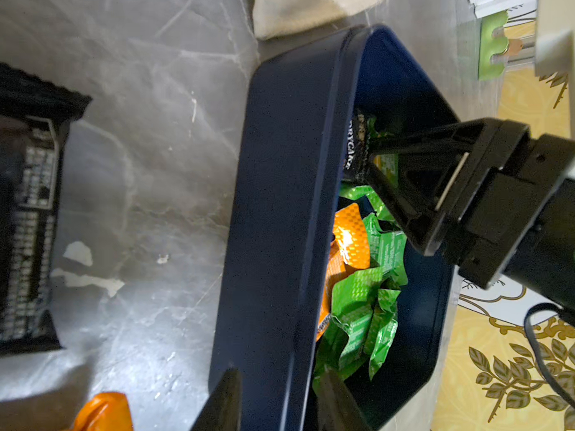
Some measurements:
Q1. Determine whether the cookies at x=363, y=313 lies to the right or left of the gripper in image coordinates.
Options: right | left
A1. right

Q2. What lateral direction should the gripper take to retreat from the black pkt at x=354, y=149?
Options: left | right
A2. left

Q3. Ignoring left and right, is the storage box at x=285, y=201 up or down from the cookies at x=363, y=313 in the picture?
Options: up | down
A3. up

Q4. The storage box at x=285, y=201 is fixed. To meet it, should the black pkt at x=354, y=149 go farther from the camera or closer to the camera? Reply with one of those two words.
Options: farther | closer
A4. closer

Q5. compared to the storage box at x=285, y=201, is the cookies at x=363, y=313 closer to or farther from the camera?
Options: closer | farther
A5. farther

